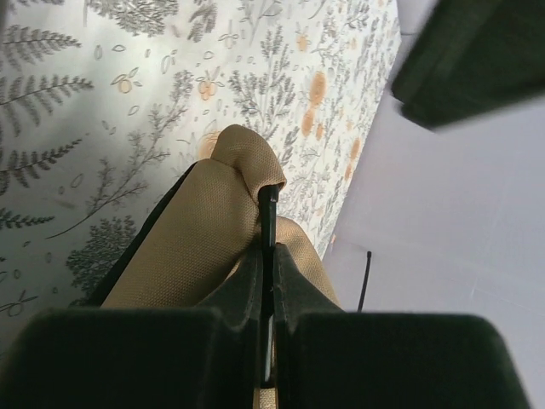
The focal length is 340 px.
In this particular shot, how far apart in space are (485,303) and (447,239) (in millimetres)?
108

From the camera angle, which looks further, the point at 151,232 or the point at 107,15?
the point at 107,15

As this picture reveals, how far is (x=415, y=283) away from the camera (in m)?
0.538

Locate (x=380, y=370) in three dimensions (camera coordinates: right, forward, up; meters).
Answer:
(0.010, 0.030, -0.015)

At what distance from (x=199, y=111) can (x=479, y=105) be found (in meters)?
0.192

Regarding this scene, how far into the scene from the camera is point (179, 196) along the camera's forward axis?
13.6cm

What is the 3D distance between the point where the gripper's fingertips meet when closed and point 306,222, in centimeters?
33.1

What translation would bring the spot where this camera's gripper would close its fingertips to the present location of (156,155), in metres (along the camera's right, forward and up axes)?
(-0.075, 0.070, 0.054)

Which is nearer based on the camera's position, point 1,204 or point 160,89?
point 1,204

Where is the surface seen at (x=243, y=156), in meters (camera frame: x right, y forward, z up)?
(-0.012, 0.131, 0.020)

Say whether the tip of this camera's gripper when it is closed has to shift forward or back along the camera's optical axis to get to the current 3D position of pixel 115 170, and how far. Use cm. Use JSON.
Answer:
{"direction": "forward", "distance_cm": 4.8}

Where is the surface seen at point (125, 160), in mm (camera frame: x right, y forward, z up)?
(-89, 201, 29)

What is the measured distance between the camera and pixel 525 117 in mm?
517

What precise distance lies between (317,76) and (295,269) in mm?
320

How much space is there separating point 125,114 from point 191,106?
0.052 m

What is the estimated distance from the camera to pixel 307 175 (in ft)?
1.419

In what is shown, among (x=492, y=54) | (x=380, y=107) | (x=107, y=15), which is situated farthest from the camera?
(x=380, y=107)

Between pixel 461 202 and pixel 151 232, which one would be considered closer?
pixel 151 232

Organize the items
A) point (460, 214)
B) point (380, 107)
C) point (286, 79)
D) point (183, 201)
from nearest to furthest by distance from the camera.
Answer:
point (183, 201), point (286, 79), point (460, 214), point (380, 107)

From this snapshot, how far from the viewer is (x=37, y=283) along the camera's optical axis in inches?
6.96

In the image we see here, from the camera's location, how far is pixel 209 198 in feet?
0.429

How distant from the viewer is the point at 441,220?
541 mm

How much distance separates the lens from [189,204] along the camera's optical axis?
0.427 feet

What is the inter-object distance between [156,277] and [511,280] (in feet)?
1.788

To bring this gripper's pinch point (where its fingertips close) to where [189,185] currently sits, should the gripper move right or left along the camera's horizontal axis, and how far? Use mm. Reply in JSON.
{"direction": "left", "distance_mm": 32}

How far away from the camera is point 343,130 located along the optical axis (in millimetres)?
495

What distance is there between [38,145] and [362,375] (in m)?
0.182
